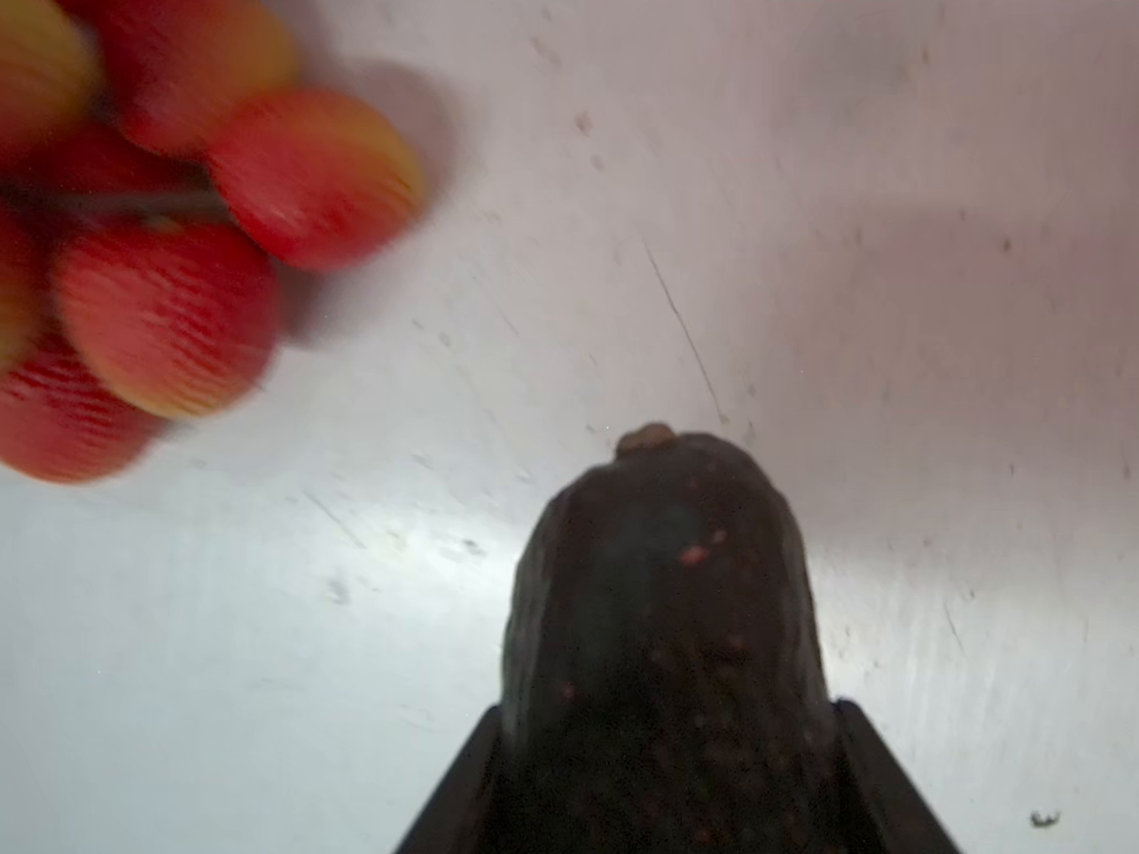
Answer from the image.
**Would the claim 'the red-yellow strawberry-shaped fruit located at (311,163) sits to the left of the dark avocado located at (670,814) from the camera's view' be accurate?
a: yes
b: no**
a: yes

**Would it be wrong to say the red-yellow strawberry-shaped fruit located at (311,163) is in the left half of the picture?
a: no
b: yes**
a: no

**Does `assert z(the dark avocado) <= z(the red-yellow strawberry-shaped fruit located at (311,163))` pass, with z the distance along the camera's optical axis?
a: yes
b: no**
a: yes

